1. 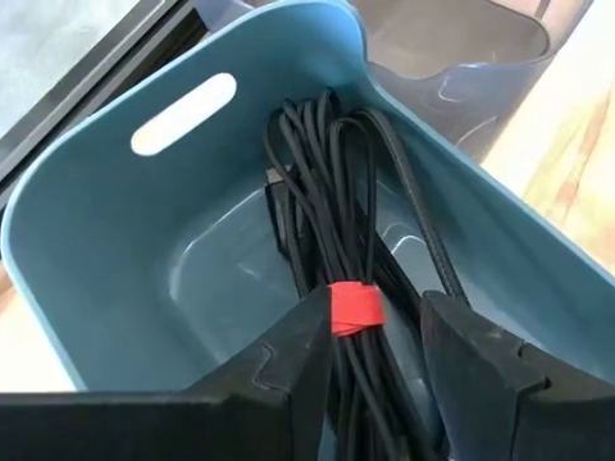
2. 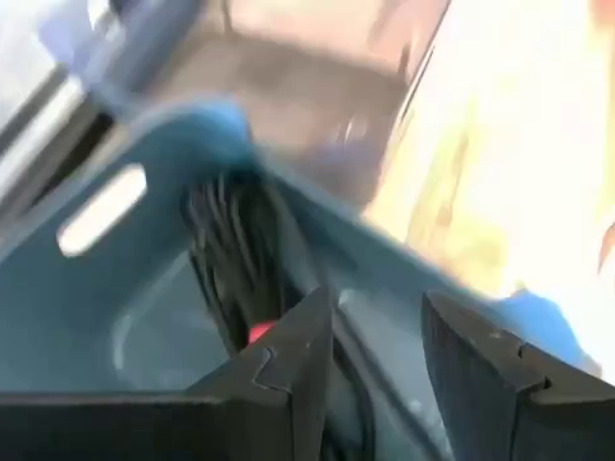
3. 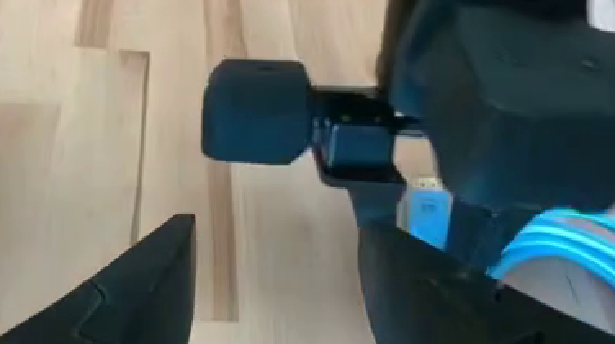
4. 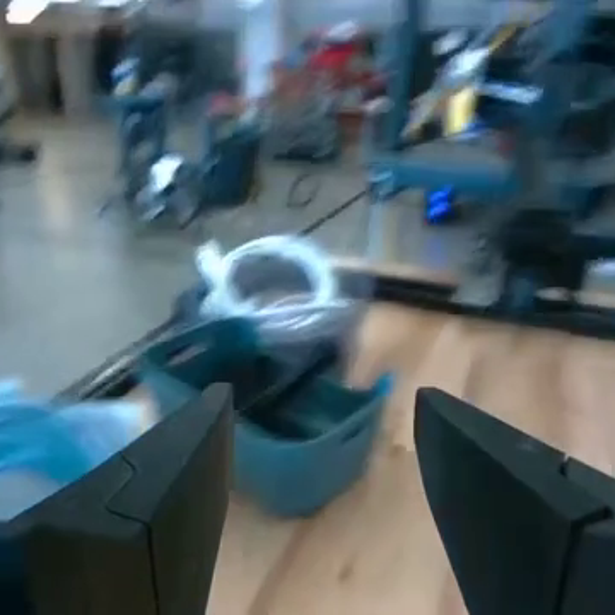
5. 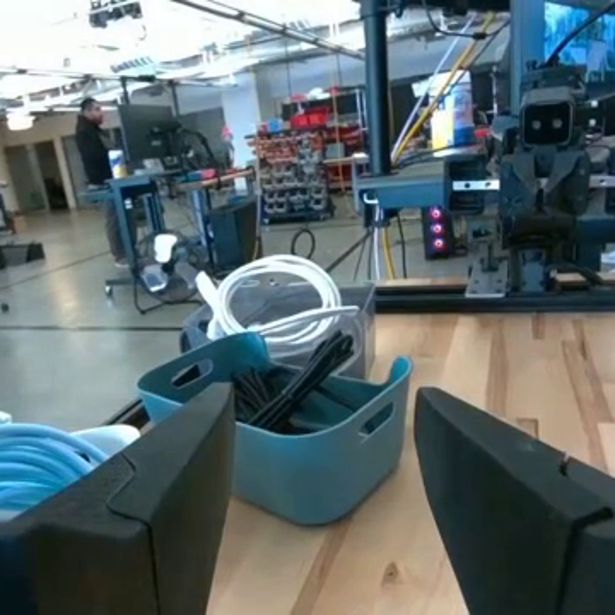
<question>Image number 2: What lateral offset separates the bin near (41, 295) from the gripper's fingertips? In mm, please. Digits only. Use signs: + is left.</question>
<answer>142</answer>
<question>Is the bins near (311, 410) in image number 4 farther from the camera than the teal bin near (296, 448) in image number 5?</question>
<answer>yep</answer>
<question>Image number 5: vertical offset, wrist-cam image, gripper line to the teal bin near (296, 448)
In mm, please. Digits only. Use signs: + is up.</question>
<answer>-136</answer>
